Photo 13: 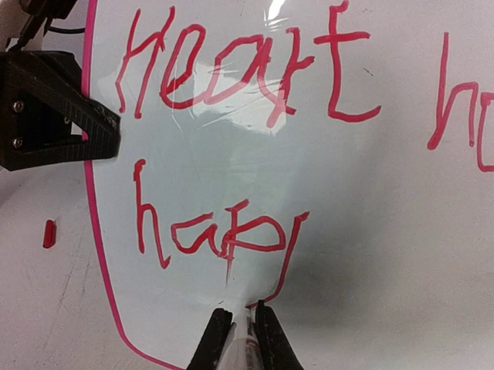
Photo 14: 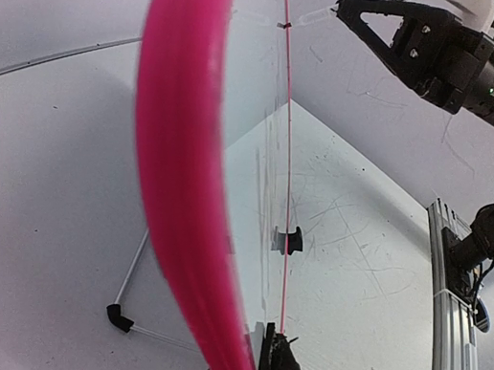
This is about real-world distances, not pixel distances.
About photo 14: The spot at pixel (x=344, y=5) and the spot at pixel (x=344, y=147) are 494 millimeters apart.
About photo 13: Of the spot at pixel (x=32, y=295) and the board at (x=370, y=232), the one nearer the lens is the board at (x=370, y=232).
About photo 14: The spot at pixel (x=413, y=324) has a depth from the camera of 394 millimeters.
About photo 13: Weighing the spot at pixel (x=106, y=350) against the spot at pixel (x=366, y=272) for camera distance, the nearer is the spot at pixel (x=366, y=272).
